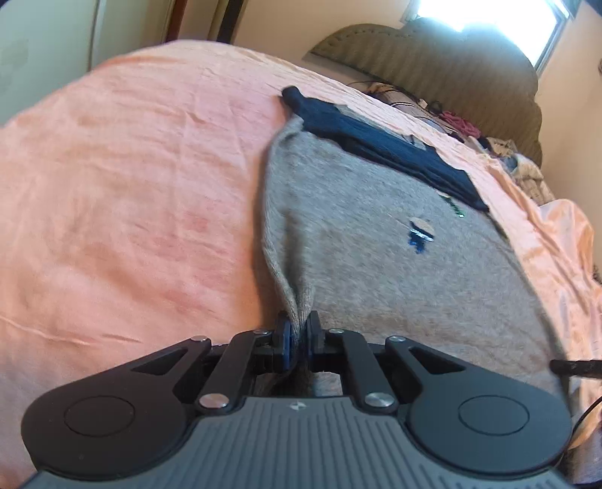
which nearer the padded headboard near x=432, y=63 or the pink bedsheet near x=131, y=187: The pink bedsheet.
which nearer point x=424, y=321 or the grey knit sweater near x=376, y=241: Point x=424, y=321.
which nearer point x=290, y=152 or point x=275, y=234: Point x=275, y=234.
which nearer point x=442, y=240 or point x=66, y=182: Point x=66, y=182.
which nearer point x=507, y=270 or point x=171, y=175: Point x=171, y=175.
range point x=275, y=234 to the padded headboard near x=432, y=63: 64 in.
